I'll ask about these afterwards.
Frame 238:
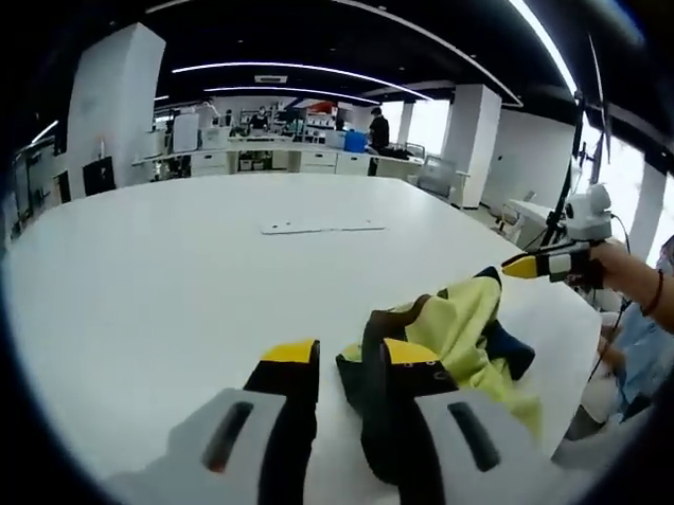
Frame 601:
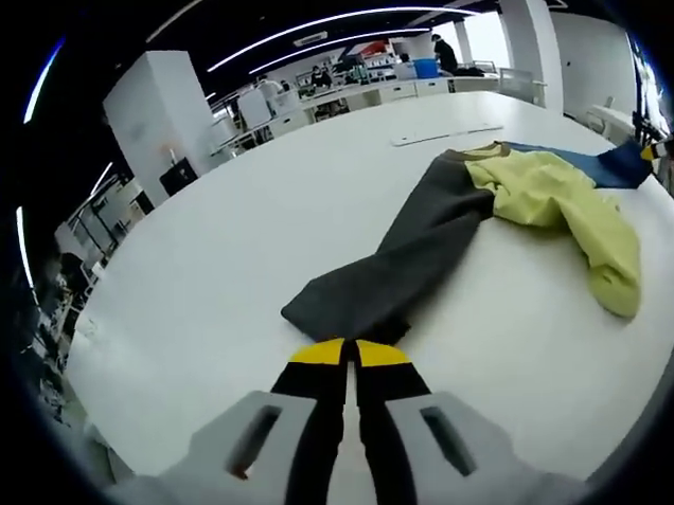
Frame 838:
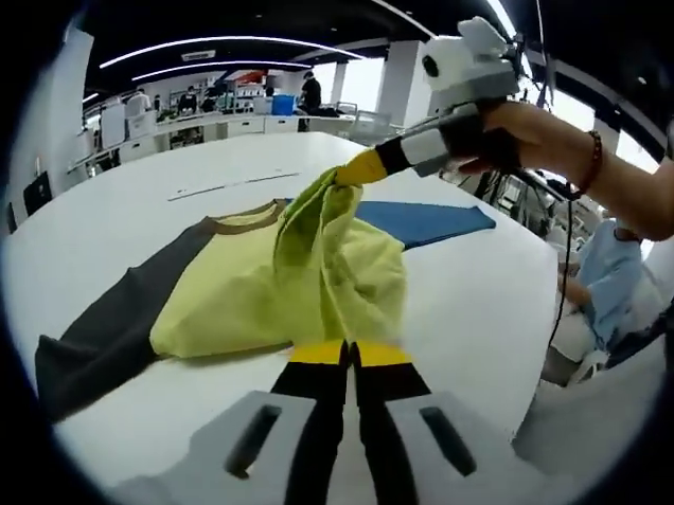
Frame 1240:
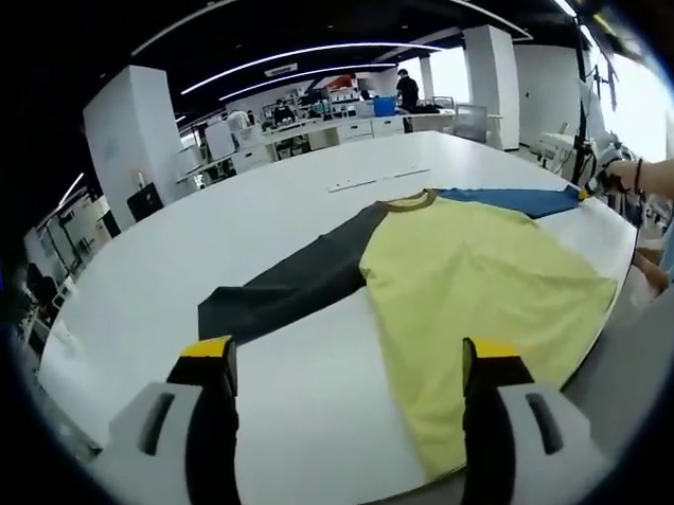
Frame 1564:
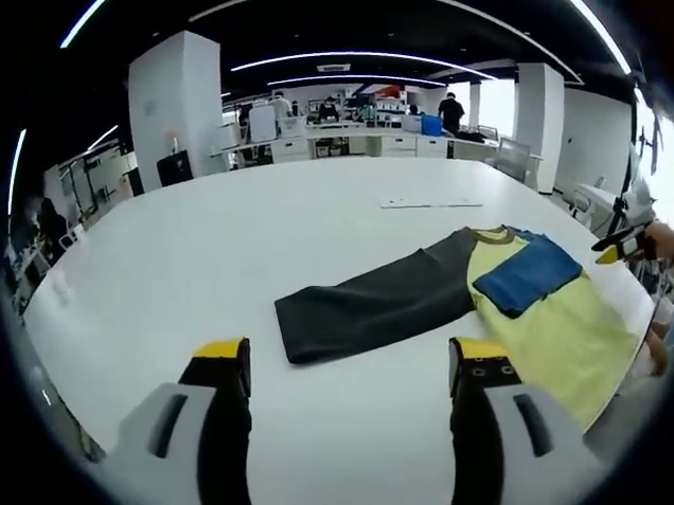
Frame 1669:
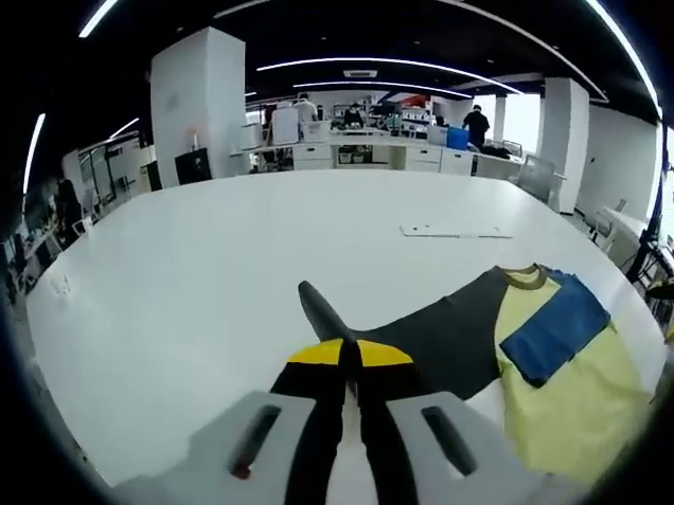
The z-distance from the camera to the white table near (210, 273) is 393 millimetres.
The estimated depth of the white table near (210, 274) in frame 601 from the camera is 333 millimetres.
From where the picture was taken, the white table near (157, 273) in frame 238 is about 306 millimetres away.
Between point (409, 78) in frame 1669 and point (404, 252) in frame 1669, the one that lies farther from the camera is point (409, 78) in frame 1669.
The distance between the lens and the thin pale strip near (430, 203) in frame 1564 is 527 millimetres.
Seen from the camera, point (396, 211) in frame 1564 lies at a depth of 508 millimetres.
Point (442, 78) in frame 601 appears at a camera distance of 1640 millimetres.
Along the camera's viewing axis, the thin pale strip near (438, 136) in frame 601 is 419 millimetres out.
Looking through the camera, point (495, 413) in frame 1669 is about 144 millimetres away.
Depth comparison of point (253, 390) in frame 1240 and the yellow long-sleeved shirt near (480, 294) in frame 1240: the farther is the yellow long-sleeved shirt near (480, 294) in frame 1240.
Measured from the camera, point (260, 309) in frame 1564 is 293 millimetres away.
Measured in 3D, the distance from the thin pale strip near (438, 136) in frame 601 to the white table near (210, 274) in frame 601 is 539 millimetres.
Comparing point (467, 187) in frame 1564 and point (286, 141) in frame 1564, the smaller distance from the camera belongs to point (467, 187) in frame 1564.
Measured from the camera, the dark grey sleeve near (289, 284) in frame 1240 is 304 millimetres away.
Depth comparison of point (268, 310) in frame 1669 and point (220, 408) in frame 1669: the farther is point (268, 310) in frame 1669.
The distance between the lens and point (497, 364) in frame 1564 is 68 millimetres.
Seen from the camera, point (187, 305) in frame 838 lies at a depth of 176 millimetres.
